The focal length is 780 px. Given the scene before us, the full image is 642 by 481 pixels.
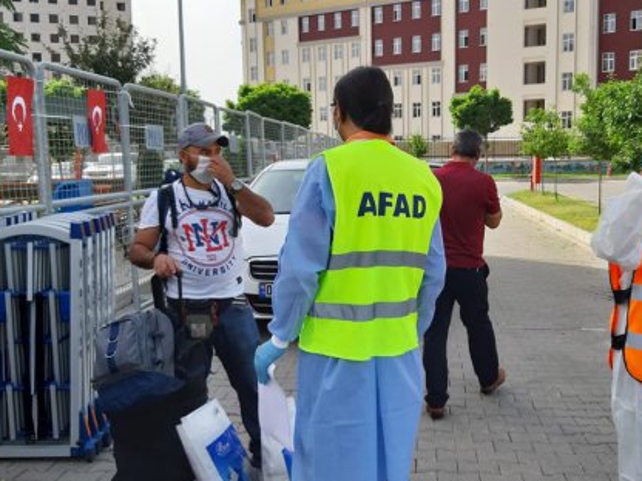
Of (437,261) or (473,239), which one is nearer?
(437,261)

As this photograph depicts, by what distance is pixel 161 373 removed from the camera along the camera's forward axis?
3.87 metres

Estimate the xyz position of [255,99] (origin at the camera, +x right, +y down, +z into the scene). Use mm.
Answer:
(-5600, -12137, 67319)

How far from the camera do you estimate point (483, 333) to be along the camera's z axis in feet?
18.8

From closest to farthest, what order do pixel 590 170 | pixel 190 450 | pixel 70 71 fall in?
pixel 190 450
pixel 70 71
pixel 590 170

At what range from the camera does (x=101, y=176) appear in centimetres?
796

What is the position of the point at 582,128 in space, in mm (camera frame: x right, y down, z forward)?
(7257, -3107, 21127)

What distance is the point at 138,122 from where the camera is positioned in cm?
865

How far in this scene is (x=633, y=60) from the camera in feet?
203

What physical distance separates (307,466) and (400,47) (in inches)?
2969

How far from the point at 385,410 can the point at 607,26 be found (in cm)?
6750

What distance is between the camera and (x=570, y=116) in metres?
65.1

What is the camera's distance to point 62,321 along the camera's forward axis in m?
4.62

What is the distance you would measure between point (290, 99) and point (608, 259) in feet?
218

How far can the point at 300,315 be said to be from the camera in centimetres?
275

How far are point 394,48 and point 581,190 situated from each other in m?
44.5

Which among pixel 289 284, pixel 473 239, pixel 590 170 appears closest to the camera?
pixel 289 284

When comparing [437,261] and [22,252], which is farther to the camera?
[22,252]

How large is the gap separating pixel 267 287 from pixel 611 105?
474 inches

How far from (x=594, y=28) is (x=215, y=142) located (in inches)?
2575

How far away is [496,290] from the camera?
1084cm

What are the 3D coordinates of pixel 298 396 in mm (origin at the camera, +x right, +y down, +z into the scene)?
(-80, 567, 2829)

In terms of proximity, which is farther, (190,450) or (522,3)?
(522,3)
